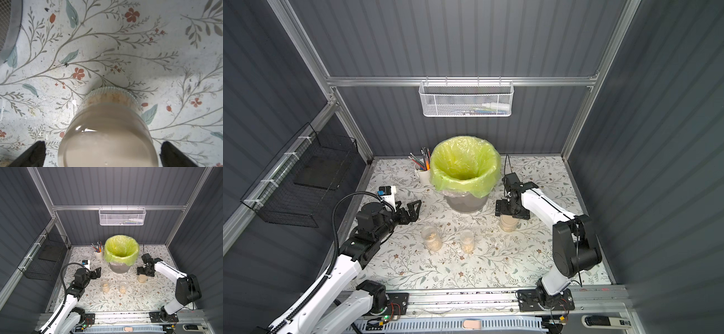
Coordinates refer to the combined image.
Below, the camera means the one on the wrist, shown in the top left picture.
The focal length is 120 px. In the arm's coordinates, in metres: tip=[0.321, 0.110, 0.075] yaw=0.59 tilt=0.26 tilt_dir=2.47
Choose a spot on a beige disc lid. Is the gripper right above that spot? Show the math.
Beige disc lid: pixel (108, 156)
Spot straight below the gripper: (104, 148)
Gap right in the image ≈ 0.003 m
Gap up in the image ≈ -0.001 m
Image right, in the arm's axes = (cos(yaw), sin(yaw)) = (cos(0.59), sin(0.59)) = (0.831, 0.556)
Image up, in the arm's axes = (-sin(yaw), cos(yaw)) = (-0.556, 0.831)
Move = gap right × image right + gap up × image up = 0.003 × (0.831, 0.556) + (-0.001) × (-0.556, 0.831) = (0.003, 0.001) m
Target = tip + move = (0.321, 0.110) + (0.003, 0.001) = (0.324, 0.111) m
Length of the move = √(0.003² + 0.001²) = 0.003 m
Lined up (within 0.02 m)? 0.003 < 0.02, so yes
